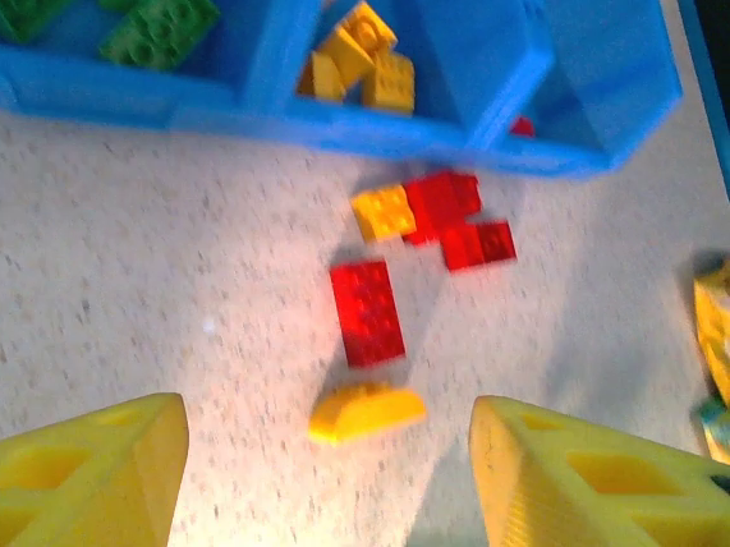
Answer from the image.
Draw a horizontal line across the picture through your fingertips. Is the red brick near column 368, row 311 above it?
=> Yes.
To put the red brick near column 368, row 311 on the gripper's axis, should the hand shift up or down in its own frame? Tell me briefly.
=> Move down.
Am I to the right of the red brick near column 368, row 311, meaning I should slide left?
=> No.
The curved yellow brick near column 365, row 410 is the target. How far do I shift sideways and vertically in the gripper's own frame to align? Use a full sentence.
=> It's 21 mm to the right and 135 mm down in the gripper's frame.
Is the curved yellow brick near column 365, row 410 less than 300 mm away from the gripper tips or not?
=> Yes.
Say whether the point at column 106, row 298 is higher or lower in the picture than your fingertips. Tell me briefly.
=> The point at column 106, row 298 is higher in the picture.
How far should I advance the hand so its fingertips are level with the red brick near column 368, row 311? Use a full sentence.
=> The axial distance from the jaws to the red brick near column 368, row 311 is 181 mm.
